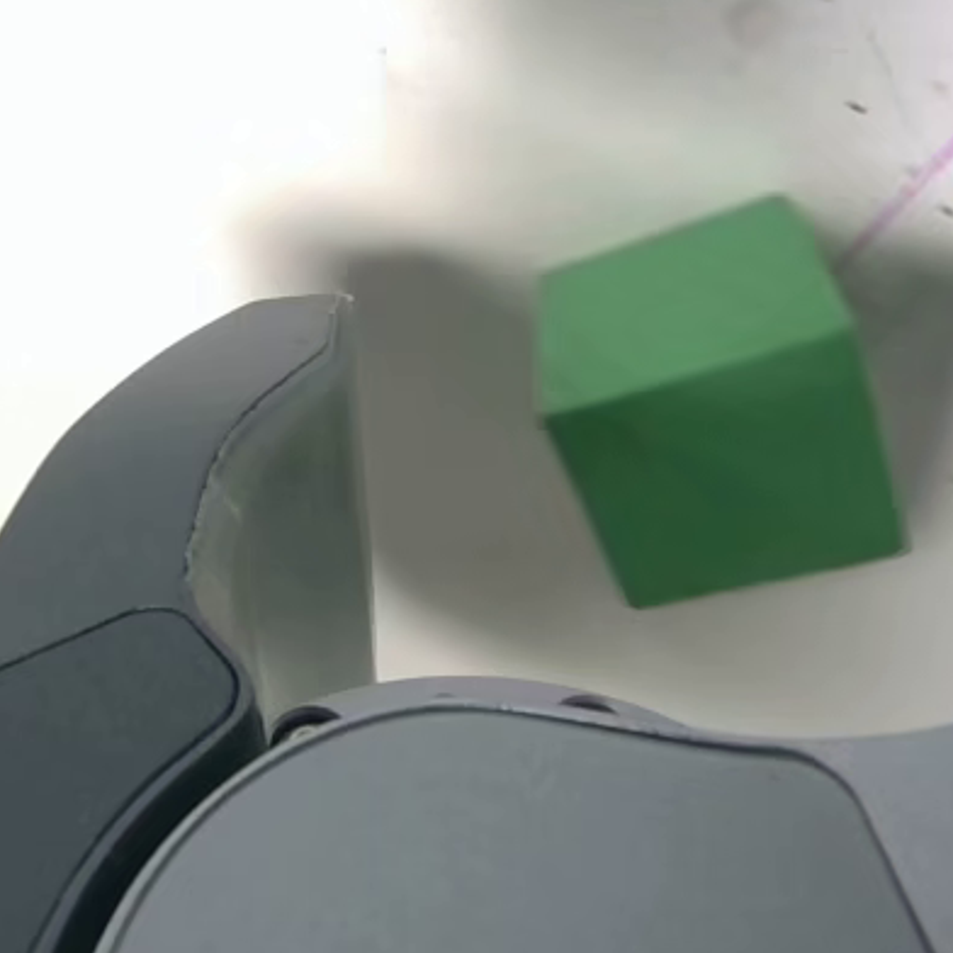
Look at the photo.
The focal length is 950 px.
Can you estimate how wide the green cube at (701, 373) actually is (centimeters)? Close to 4 cm.
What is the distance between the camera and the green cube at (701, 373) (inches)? Approximately 5 in.
